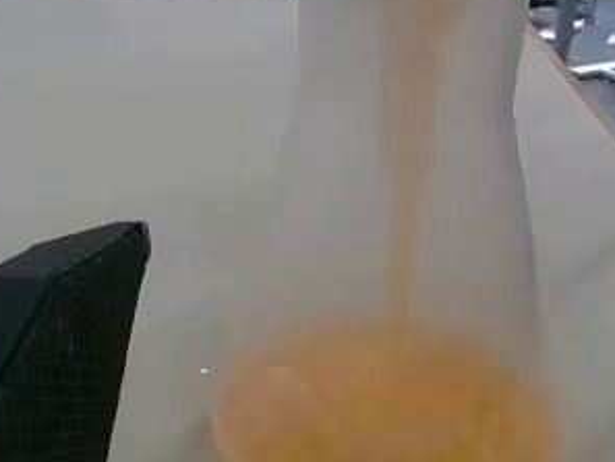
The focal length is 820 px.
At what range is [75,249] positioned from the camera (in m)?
0.088

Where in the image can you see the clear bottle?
[390, 179]

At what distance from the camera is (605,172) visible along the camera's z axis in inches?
15.14

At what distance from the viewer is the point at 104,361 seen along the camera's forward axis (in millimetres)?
88

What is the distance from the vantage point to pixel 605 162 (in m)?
0.395
